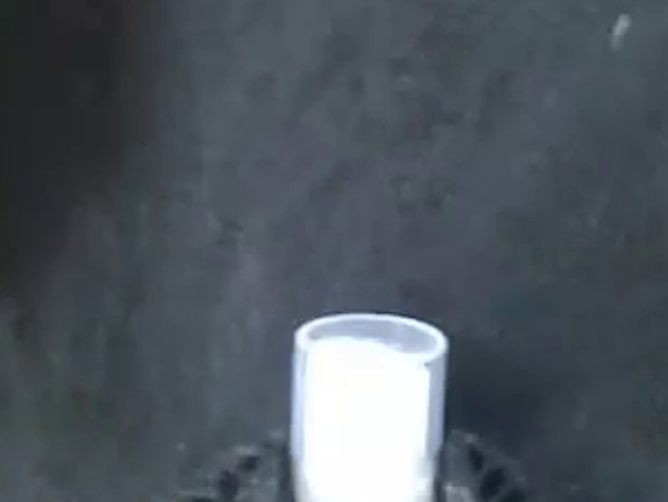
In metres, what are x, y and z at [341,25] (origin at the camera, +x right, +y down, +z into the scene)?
(0.001, -0.030, 0.136)

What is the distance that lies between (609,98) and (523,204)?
1.8cm

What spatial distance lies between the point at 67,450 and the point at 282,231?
5.2 centimetres

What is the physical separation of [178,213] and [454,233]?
4.0 centimetres

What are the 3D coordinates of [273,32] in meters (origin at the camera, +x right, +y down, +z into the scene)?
(-0.008, -0.029, 0.139)

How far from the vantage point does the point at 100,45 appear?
14.7 cm

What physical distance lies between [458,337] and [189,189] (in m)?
0.044

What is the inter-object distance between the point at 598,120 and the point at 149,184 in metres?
0.064

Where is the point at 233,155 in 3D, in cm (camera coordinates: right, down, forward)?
(-1.4, -1.3, 14.3)

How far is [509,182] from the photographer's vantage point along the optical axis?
13.4 cm

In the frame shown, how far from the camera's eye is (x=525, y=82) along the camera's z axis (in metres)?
0.132

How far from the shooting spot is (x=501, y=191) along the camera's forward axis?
13.5cm

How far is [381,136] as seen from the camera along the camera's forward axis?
5.40 inches

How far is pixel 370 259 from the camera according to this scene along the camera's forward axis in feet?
0.462

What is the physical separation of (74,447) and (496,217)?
0.076 meters

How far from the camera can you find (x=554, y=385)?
0.455 feet

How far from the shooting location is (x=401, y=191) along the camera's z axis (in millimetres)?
138

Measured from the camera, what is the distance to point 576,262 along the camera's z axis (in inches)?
5.28
